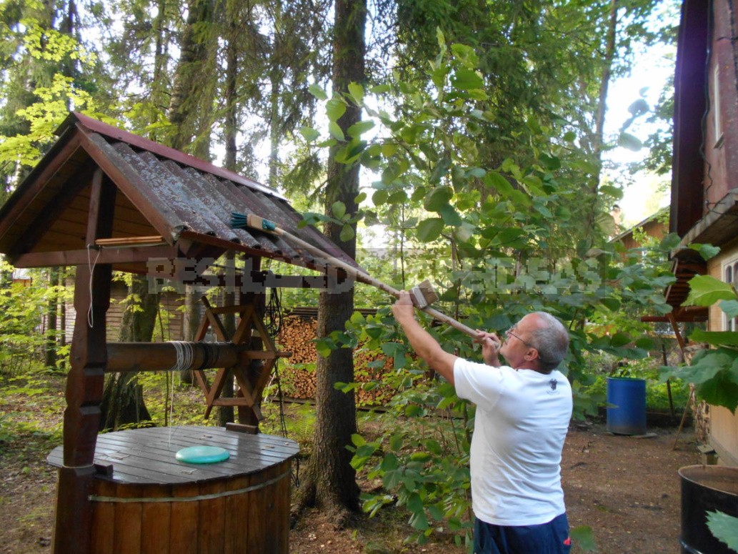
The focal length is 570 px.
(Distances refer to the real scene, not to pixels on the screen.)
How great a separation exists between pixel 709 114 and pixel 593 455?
214 inches

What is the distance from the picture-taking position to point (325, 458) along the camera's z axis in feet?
18.9

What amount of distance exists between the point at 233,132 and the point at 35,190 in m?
4.23

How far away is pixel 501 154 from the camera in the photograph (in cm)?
603

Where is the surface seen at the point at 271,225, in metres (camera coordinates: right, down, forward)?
(-0.57, -0.30, 3.36)

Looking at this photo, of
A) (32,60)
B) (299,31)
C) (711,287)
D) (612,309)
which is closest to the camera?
(711,287)

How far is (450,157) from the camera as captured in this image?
3447mm

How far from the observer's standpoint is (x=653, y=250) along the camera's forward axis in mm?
3561

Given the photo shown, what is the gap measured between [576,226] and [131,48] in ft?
25.3

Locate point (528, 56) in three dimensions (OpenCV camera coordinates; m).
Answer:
(1.70, -2.36, 6.13)

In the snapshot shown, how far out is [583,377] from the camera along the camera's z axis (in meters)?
3.22

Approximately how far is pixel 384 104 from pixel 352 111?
1.20 metres

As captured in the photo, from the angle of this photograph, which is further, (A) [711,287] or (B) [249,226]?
(B) [249,226]

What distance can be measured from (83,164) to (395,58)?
4447 mm

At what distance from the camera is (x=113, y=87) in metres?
9.88

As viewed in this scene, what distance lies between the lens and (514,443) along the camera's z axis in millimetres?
2369

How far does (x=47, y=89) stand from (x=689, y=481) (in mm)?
8892

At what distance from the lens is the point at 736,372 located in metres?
2.04

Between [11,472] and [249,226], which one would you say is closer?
[249,226]

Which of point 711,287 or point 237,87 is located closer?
point 711,287

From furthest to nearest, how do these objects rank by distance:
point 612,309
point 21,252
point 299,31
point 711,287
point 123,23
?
point 123,23 > point 299,31 > point 21,252 > point 612,309 > point 711,287

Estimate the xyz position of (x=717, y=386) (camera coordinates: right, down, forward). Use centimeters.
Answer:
(132, 41, 217)

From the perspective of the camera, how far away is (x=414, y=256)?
420cm
